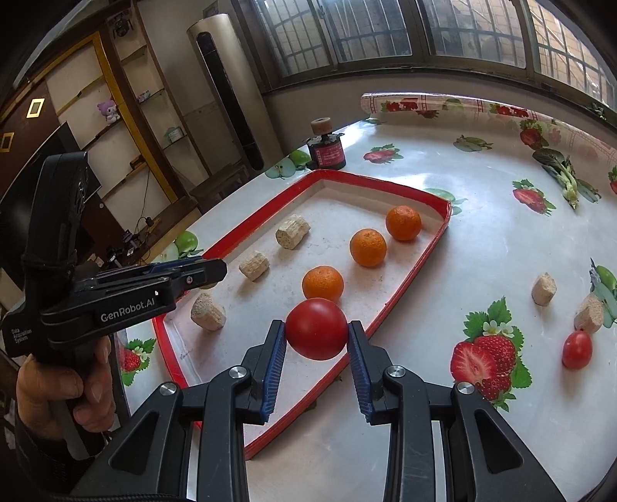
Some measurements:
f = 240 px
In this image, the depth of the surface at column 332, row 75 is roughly 1219 millimeters.
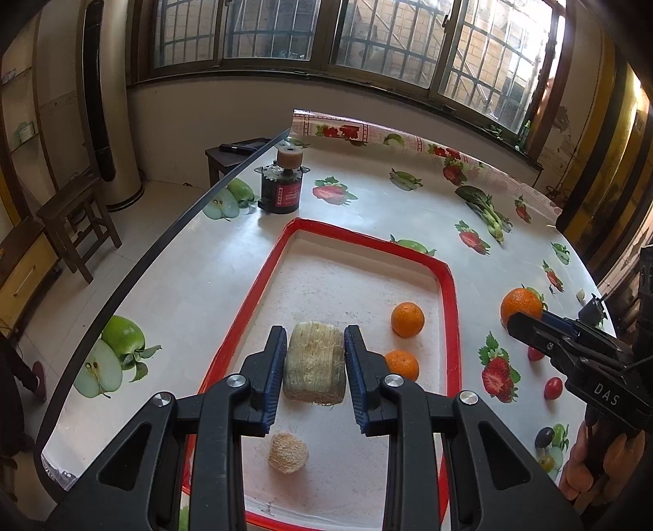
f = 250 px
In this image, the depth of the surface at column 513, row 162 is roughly 1001 millimeters.
